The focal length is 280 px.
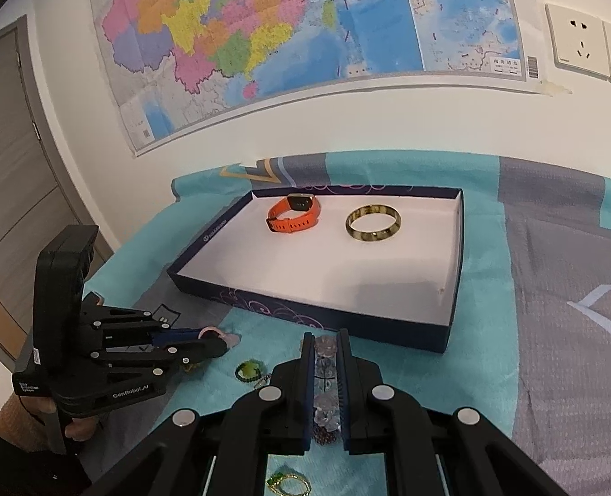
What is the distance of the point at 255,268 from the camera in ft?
0.99

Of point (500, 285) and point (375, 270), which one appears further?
point (375, 270)

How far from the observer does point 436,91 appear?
287mm

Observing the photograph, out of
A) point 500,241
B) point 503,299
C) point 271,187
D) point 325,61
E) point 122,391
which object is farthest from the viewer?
point 271,187

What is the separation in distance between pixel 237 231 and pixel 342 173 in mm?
178

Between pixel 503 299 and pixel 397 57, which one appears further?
pixel 397 57

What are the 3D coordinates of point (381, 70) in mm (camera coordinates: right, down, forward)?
(95, -240, 305)

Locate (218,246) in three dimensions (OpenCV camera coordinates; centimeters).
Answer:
(-11.6, -0.4, 35.5)

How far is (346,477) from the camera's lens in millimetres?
118

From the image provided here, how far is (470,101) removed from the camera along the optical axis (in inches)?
10.70

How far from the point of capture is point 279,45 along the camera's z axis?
1.113 feet

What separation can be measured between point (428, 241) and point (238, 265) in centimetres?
21.1

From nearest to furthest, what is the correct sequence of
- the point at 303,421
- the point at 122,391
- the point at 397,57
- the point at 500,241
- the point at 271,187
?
1. the point at 303,421
2. the point at 122,391
3. the point at 500,241
4. the point at 397,57
5. the point at 271,187

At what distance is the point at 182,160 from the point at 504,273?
670 millimetres

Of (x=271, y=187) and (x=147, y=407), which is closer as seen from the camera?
(x=147, y=407)

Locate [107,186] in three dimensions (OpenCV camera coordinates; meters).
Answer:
(-0.845, -0.280, 0.942)

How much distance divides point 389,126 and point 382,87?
59mm

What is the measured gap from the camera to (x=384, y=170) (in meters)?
0.37

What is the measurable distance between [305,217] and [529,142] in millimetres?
314

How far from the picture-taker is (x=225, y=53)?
0.38 metres

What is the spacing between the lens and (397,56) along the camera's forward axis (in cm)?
28.2

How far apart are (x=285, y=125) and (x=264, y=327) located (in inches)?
13.32

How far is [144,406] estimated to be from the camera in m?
0.19
